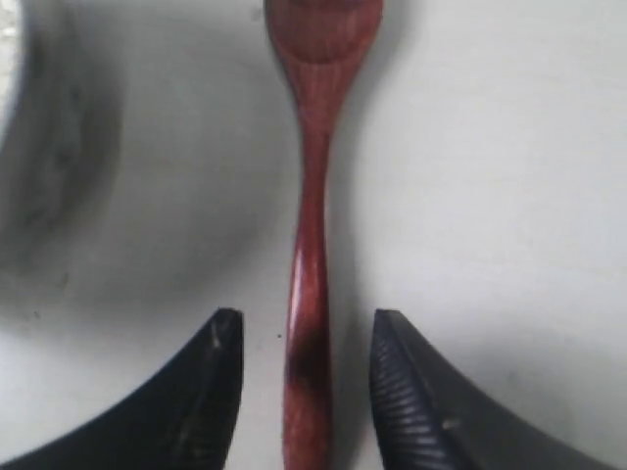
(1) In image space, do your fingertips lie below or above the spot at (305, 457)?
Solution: above
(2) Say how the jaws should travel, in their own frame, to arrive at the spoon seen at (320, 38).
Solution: 0.4 cm to the right, then 7.1 cm up, then 6.7 cm forward
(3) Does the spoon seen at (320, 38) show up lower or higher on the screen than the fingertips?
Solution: higher
